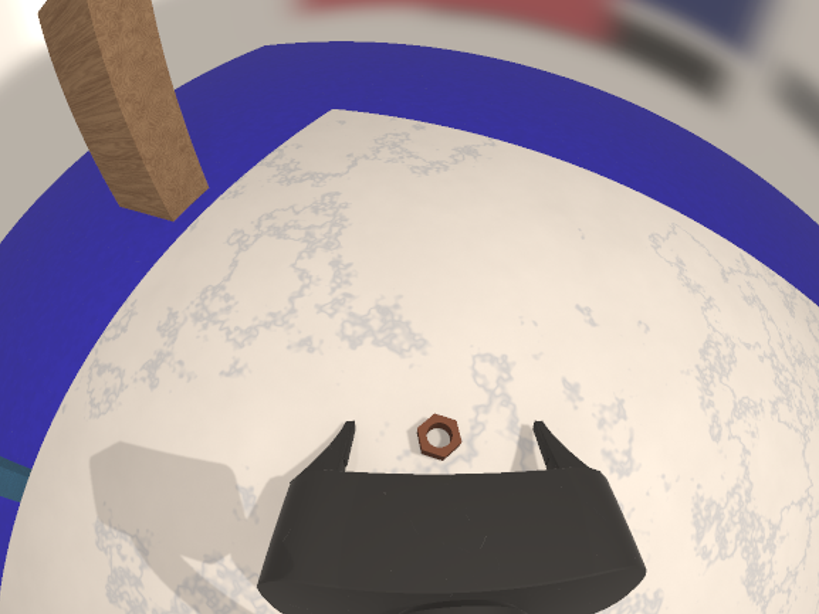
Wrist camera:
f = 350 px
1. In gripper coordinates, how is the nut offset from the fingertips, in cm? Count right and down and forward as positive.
(-0.3, -0.2, -0.1)
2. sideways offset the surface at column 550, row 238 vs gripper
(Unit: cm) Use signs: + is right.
8.6
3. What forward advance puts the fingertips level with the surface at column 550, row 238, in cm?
12.9
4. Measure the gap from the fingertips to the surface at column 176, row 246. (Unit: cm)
25.5
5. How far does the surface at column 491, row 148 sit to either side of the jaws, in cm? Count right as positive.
5.8
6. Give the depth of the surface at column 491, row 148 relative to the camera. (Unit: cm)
31.9
